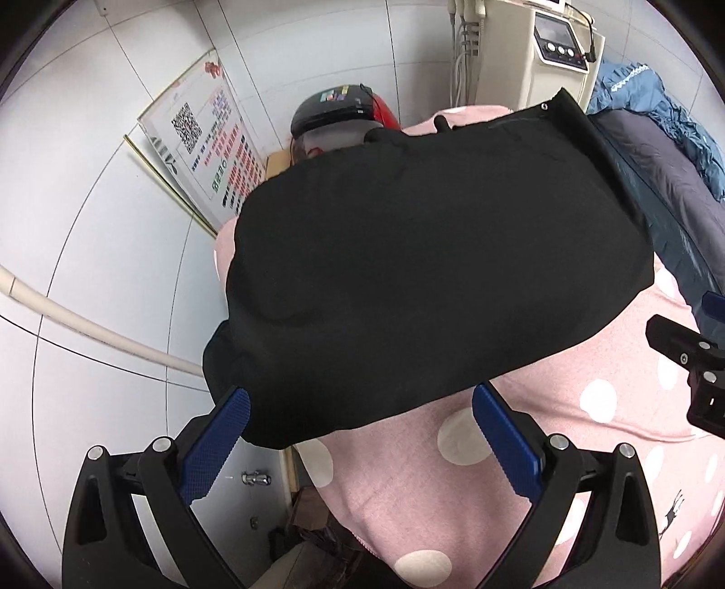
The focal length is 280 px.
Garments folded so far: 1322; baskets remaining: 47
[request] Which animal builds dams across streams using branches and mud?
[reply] The beaver
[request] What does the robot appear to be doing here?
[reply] Handling or folding black fabric
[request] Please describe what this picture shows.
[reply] A robot gripper with blue pads is at a piece of black fabric lying on a pink cover with pale dots, with white walls, a sign with a QR code and a beige machine around it.
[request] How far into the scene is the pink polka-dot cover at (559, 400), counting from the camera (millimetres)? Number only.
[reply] 259
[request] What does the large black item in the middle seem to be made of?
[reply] It seems to be made of soft fabric.
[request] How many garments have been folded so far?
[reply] 1322 garments have been folded so far.
